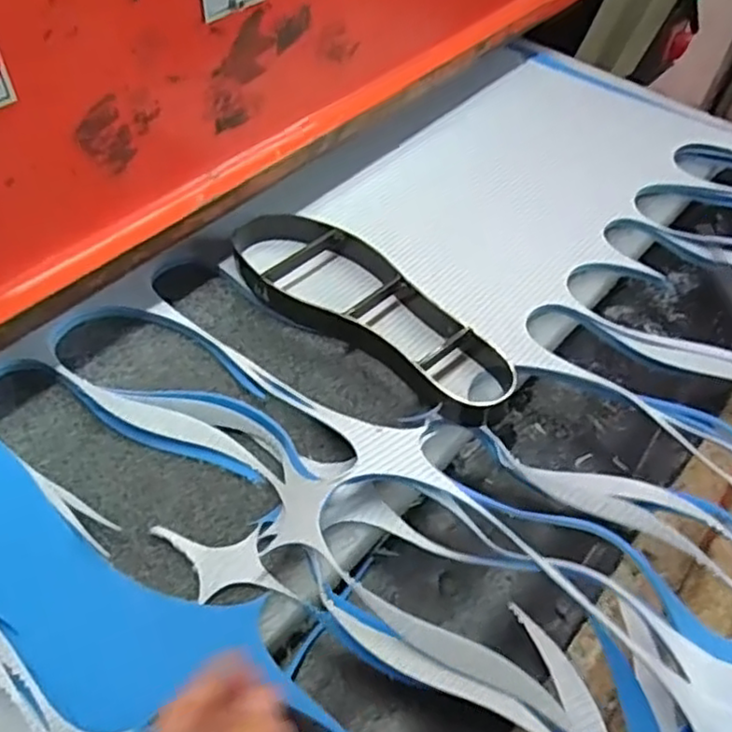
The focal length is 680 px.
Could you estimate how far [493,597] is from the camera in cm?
48.3

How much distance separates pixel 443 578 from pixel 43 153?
1.312 feet

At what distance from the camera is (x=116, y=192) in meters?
0.51

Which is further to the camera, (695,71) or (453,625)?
(695,71)

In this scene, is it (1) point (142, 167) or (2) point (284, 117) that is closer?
(1) point (142, 167)

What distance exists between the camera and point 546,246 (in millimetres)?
712

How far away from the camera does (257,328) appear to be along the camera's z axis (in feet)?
1.94

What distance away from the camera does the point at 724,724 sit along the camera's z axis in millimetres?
376

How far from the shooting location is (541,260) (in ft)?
2.26

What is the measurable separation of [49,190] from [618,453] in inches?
18.70

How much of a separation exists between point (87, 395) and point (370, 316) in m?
0.24

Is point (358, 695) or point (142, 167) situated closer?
point (358, 695)

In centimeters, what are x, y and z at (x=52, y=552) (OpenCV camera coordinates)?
(-20.0, 11.9, 43.4)

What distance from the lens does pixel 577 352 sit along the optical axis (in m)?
0.64

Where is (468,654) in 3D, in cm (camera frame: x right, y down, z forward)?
(6.1, 17.3, 40.8)

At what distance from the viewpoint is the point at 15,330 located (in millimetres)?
474

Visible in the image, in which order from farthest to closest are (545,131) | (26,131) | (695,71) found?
(695,71), (545,131), (26,131)

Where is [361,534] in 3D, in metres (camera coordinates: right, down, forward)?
(-0.003, 0.119, 0.478)

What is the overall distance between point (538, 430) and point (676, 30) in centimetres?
87.4

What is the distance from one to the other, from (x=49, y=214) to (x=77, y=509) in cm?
20.3

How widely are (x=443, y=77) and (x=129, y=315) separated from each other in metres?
0.43

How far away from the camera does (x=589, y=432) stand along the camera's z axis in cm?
58.1

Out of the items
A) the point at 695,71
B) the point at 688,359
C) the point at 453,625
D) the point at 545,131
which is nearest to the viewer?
the point at 453,625
